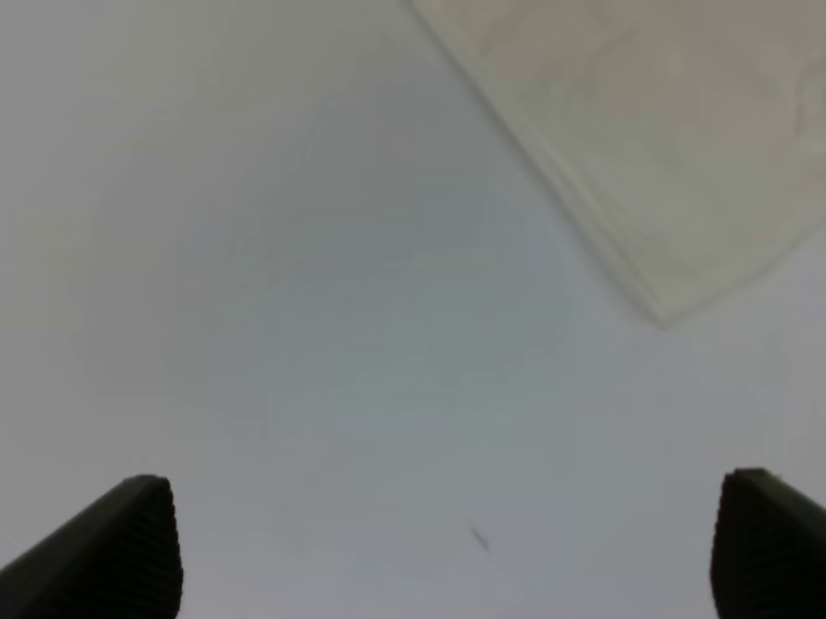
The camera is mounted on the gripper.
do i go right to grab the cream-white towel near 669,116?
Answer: yep
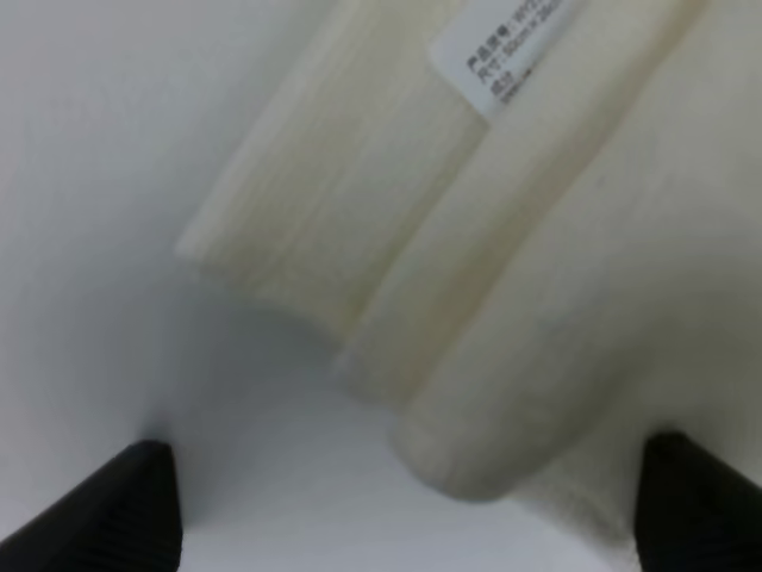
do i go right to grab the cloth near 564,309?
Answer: yep
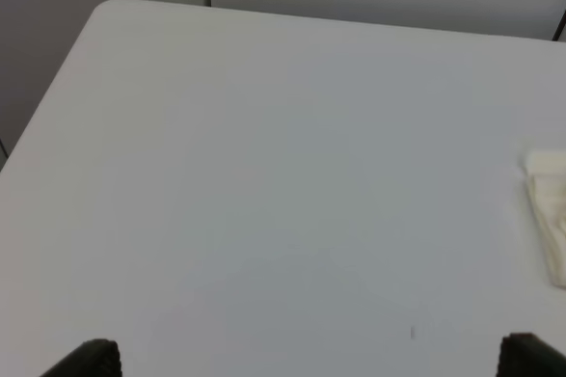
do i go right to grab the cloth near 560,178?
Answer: yep
